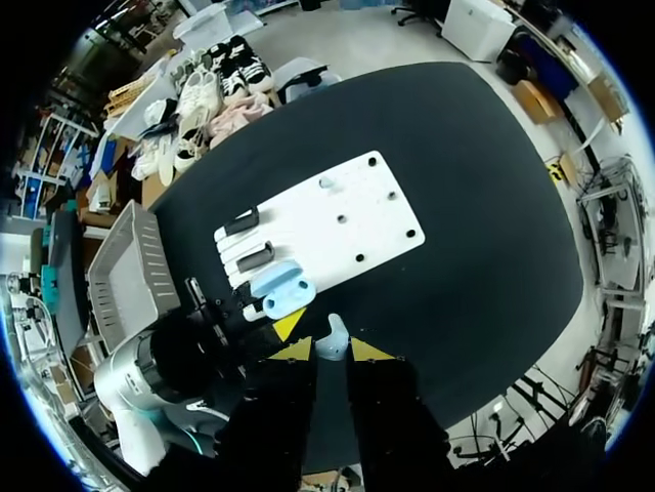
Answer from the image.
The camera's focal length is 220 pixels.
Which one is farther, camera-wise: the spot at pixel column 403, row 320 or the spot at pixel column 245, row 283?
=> the spot at pixel column 403, row 320
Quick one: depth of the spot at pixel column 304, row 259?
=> around 30.6 cm
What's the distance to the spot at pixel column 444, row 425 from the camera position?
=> around 27.8 cm
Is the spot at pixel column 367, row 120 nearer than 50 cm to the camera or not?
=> yes
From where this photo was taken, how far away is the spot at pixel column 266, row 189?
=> around 32.5 cm
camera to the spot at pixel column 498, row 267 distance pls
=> around 28.2 cm
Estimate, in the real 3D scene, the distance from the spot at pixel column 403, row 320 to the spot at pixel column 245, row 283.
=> around 22.7 cm
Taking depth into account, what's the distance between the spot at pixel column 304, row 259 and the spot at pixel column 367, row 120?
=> around 25.6 cm
